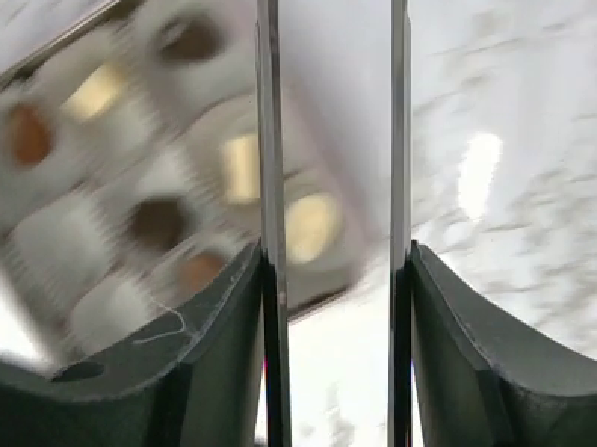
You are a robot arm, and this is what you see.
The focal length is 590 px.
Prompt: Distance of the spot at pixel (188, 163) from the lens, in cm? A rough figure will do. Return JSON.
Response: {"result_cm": 31}

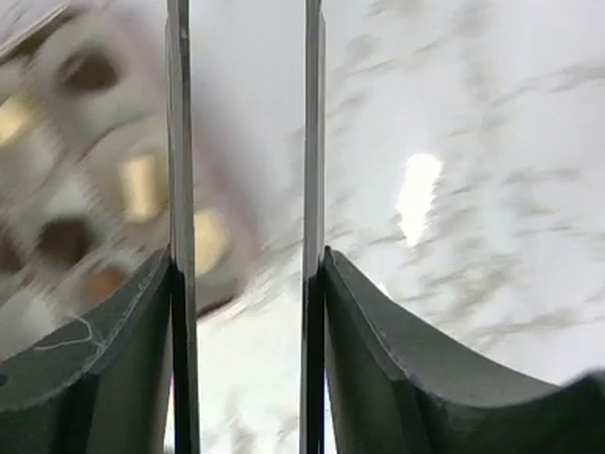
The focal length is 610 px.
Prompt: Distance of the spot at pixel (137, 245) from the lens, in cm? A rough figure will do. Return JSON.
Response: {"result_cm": 34}

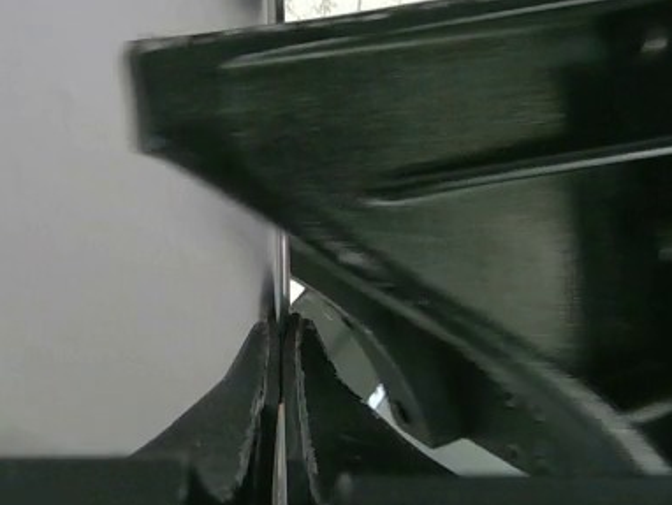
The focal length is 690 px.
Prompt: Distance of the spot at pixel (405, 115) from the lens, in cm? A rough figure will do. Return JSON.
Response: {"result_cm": 10}

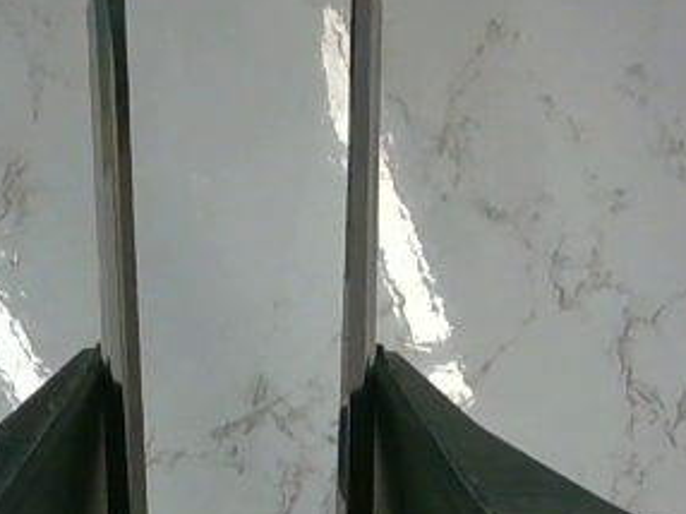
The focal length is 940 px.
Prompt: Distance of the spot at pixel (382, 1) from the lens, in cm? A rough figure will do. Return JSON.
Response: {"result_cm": 23}

